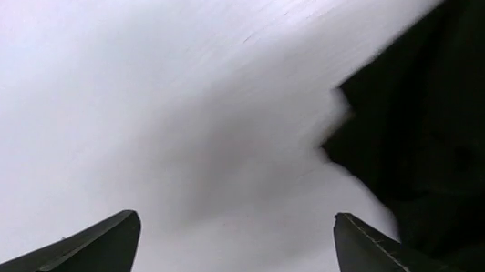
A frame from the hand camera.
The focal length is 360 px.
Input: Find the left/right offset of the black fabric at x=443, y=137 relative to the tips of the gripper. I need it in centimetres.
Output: right by 11.8
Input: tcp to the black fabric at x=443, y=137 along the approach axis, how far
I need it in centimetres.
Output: 6.8
